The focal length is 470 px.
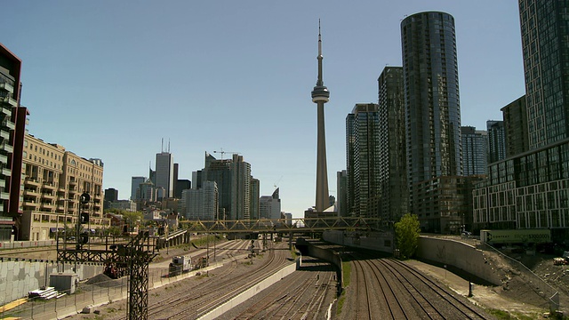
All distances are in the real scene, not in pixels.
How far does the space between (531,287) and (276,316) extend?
34.3 meters

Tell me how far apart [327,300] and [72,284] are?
35.2m

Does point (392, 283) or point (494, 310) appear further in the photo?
point (392, 283)

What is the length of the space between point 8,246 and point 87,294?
79.4ft

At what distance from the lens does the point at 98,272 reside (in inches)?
2810

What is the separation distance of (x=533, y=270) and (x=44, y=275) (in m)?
69.8

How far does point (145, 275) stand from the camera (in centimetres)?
4025

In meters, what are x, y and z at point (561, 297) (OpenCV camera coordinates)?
(34.26, 16.99, 57.91)

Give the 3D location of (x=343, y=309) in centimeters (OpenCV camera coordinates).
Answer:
(723, 1831, 5722)

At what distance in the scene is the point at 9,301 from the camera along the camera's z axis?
51.1 m

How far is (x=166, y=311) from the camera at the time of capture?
52.8m

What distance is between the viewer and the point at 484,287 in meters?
69.5

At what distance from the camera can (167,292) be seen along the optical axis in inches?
2601

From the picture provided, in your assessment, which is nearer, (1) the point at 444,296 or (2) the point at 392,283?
(1) the point at 444,296

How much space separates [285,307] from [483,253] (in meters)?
36.9

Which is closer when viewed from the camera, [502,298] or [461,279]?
[502,298]

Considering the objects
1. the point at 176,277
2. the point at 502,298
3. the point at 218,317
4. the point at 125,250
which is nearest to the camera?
the point at 125,250

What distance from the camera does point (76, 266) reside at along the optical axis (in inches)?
2510

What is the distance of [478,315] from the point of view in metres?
50.2

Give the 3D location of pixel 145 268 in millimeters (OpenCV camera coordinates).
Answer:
(-12597, 9780, 42375)

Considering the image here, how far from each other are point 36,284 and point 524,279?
64.5 metres

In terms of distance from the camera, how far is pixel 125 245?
39.2 m

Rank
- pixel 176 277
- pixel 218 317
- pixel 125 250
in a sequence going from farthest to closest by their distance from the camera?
pixel 176 277, pixel 218 317, pixel 125 250
